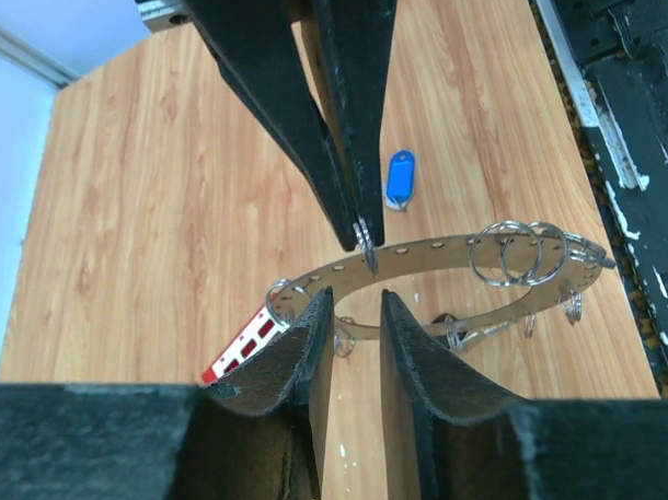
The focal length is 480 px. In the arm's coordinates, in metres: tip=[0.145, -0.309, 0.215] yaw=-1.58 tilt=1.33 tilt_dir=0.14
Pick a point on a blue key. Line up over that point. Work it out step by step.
Blue key: at (399, 188)
Going straight down, the gripper lands at: (510, 375)
Gap right in the image ≈ -0.070 m
Gap up in the image ≈ 0.153 m
Image right, in the arm's axes = (cos(yaw), sin(yaw)) = (cos(-1.58), sin(-1.58)) = (-0.009, -1.000)
Image up, in the arm's axes = (-sin(yaw), cos(yaw)) = (1.000, -0.009)
Move = gap right × image right + gap up × image up = -0.070 × (-0.009, -1.000) + 0.153 × (1.000, -0.009) = (0.154, 0.069) m
Goal = tip + move = (0.145, -0.309) + (0.154, 0.069) = (0.299, -0.240) m
Length of the move = √(0.154² + 0.069²) = 0.169 m
Already lined up (within 0.02 m)? 0.169 ≥ 0.02, so no
